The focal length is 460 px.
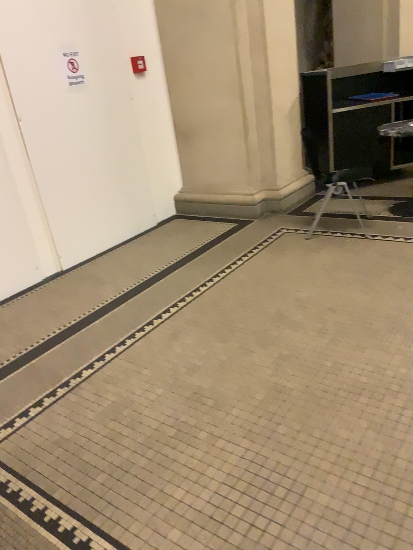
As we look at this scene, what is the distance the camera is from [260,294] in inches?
115

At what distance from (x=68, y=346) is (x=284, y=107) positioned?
3077 millimetres

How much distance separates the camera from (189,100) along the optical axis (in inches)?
174

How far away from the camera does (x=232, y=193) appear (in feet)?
14.9

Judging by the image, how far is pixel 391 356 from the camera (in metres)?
2.13

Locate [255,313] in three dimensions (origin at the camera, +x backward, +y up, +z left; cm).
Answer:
(-270, -26, -30)

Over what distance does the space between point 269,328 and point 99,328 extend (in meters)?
1.04

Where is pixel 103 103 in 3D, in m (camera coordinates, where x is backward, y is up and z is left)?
(-3.98, 1.45, 0.89)

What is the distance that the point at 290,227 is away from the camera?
4.01 metres

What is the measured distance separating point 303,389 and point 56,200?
261 cm

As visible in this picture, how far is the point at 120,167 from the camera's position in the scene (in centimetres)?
424

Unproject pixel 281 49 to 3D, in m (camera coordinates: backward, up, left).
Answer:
(-4.25, 2.05, -0.71)

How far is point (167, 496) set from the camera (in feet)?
5.26

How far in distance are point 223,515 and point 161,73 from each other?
4.08m

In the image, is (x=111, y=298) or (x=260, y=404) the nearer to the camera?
(x=260, y=404)

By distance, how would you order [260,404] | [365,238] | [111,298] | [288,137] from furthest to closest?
[288,137], [365,238], [111,298], [260,404]

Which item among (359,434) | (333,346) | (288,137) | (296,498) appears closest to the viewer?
(296,498)

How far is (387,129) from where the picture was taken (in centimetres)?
460

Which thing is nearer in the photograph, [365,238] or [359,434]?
[359,434]

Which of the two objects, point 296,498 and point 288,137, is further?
point 288,137

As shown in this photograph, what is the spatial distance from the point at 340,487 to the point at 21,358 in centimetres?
186

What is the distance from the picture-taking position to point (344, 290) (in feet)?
9.22

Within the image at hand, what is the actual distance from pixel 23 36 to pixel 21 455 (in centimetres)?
290
